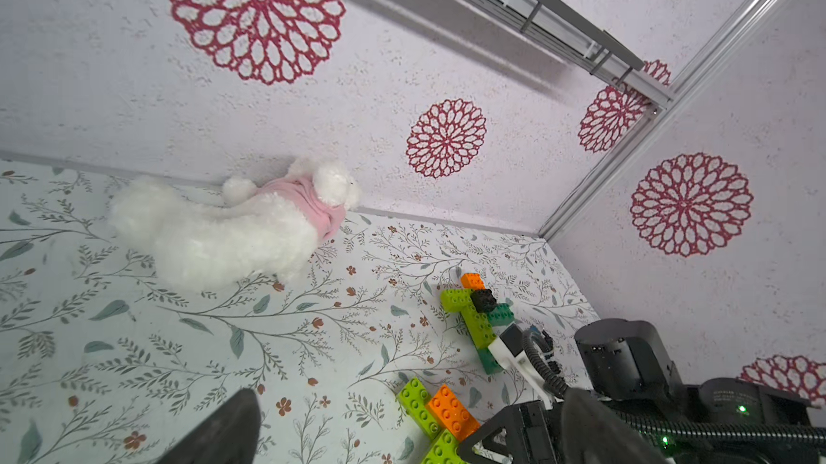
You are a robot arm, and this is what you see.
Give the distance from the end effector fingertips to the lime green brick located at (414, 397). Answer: Roughly 35.3 cm
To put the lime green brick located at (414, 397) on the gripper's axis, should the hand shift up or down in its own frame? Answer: Down
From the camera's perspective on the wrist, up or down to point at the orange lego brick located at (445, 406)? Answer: Down
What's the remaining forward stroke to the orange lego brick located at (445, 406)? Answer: Roughly 20.0 cm
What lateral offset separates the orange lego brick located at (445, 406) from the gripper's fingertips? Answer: Right by 3.8 cm
